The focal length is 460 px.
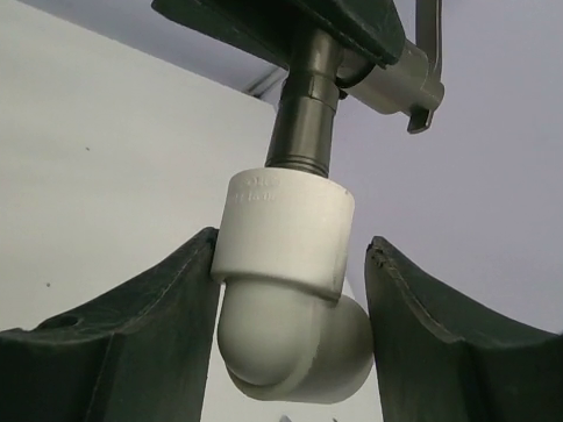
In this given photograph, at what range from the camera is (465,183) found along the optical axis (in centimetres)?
68.9

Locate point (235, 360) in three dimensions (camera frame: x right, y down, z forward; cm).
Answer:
(-1.1, 3.7, 11.5)

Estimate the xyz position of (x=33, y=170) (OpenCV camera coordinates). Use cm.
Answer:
(-24.3, -4.0, 45.2)

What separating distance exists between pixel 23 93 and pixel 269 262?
0.48m

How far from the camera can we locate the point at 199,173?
64.2 centimetres

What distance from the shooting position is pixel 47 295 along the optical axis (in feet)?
1.32

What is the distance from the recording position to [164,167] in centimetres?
59.4

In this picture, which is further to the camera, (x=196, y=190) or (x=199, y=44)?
(x=199, y=44)

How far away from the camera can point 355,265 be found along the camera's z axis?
79.8 cm

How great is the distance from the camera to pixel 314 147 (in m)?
0.13

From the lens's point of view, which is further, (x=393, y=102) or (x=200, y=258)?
(x=393, y=102)

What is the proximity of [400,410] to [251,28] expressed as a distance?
12.8cm

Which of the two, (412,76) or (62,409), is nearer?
(62,409)

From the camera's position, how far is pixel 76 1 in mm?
644

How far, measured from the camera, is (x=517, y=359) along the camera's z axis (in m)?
0.04

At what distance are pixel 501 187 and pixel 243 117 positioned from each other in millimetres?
442

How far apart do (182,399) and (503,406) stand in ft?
0.22

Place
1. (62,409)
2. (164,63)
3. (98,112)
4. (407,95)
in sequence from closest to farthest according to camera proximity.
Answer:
(62,409) < (407,95) < (98,112) < (164,63)

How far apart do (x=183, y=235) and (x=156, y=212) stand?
0.04 m

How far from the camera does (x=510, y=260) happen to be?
644 mm

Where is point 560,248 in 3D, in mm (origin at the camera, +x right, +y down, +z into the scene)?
(381, 51, 606)

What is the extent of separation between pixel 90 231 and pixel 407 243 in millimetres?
486

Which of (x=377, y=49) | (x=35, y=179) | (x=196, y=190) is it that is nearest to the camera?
(x=377, y=49)
